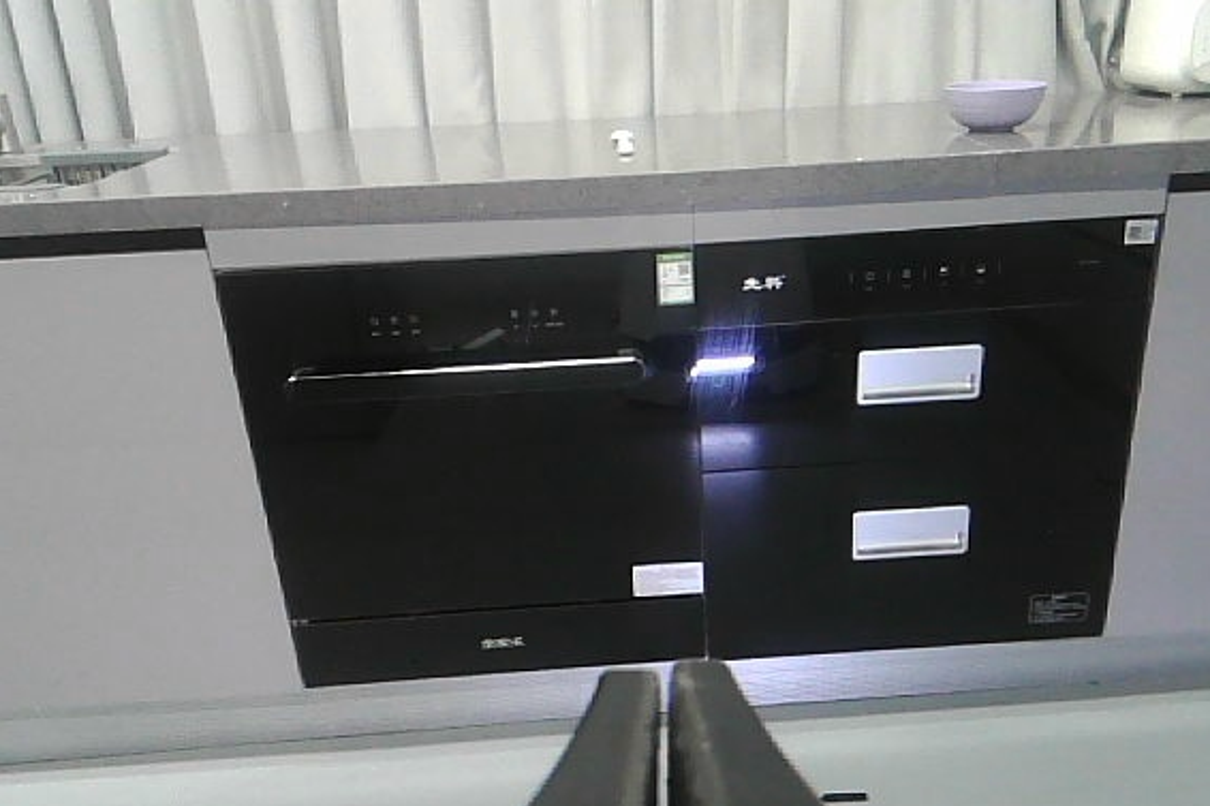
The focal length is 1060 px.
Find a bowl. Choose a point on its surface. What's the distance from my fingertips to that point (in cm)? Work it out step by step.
Where the fingertips would meet: pixel (658, 733), depth ≈ 12.0 cm
Bowl: pixel (990, 105), depth ≈ 137.3 cm
Forward = object depth - fingertip depth = 137.3 - 12.0 = 125.3 cm
Right of the fingertips ≈ 42.9 cm
Down from the fingertips ≈ -49.7 cm
Total distance = √(forward² + right² + down²) = √(125.3² + 42.9² + (-49.7)²) = 141.5 cm
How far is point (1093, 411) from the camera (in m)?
1.42
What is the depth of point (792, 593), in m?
1.52
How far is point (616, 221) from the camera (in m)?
1.28
